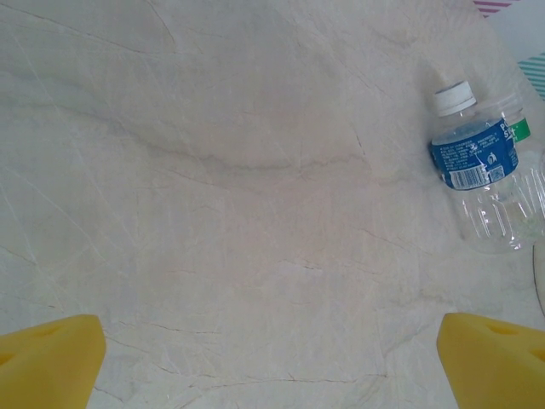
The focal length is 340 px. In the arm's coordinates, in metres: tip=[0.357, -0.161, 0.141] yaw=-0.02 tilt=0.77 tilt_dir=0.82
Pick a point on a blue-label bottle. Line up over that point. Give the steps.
Blue-label bottle: pixel (475, 155)
Going straight down, the gripper lands at: (156, 284)
Offset right in the image ≈ 0.250 m
Offset up in the image ≈ 0.095 m
Image right, in the arm's axes = (cos(yaw), sin(yaw)) = (cos(-0.02), sin(-0.02)) = (1.000, -0.020)
Image up, in the arm's axes = (-sin(yaw), cos(yaw)) = (0.020, 1.000)
Move = offset right * image right + offset up * image up = 0.250 * (1.000, -0.020) + 0.095 * (0.020, 1.000) = (0.252, 0.090) m
Target = tip + move = (0.357, -0.161) + (0.252, 0.090) = (0.609, -0.071) m
Length of the move = sqrt(0.252^2 + 0.090^2) = 0.268 m
Lined up already (within 0.02 m)? 0.268 >= 0.02, so no
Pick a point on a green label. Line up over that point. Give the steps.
Green label: pixel (521, 129)
Going straight down, the gripper lands at: (156, 284)
Offset right in the image ≈ 0.339 m
Offset up in the image ≈ 0.132 m
Image right, in the arm's axes = (cos(yaw), sin(yaw)) = (cos(-0.02), sin(-0.02)) = (1.000, -0.020)
Image up, in the arm's axes = (-sin(yaw), cos(yaw)) = (0.020, 1.000)
Move = offset right * image right + offset up * image up = 0.339 * (1.000, -0.020) + 0.132 * (0.020, 1.000) = (0.342, 0.125) m
Target = tip + move = (0.357, -0.161) + (0.342, 0.125) = (0.699, -0.036) m
Length of the move = sqrt(0.342^2 + 0.125^2) = 0.364 m
Lined up already (within 0.02 m)? 0.364 >= 0.02, so no
